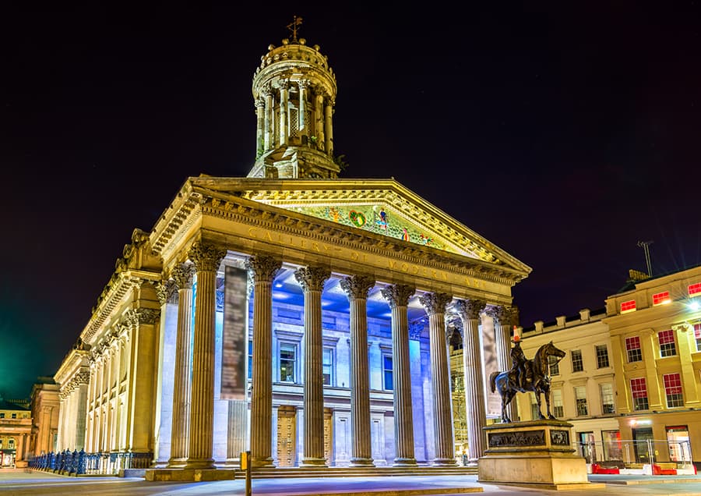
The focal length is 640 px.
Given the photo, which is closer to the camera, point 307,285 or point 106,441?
point 307,285

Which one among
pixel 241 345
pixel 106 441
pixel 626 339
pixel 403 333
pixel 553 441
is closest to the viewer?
pixel 553 441

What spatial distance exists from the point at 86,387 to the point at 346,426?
2914cm

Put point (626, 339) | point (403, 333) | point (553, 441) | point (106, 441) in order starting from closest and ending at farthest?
point (553, 441) → point (403, 333) → point (106, 441) → point (626, 339)

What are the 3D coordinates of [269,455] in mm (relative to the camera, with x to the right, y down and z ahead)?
(-3472, 8906, 27438)

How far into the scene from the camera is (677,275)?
46.3 metres

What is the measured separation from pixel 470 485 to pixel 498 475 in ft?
3.17

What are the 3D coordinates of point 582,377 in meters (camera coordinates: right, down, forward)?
(19.51, 10.88, 53.47)

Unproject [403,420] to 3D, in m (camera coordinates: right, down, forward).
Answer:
(2.67, 8.77, 32.38)

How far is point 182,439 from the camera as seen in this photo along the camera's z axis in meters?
27.9

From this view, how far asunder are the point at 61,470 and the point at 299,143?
26.4 metres

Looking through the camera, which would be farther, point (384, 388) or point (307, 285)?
point (384, 388)

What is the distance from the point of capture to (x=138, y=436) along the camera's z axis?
32094 millimetres

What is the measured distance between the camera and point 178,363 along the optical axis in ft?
95.9

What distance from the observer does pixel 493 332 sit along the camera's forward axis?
130 feet

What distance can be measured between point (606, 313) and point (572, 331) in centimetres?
367

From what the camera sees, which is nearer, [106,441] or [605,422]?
[106,441]

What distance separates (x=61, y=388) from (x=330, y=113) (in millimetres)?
49617

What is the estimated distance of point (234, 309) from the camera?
94.2 ft

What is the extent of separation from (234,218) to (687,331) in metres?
33.6

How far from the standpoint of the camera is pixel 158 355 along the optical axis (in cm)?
3344

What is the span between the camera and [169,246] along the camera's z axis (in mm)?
33281

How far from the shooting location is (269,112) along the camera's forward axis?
48.8 m
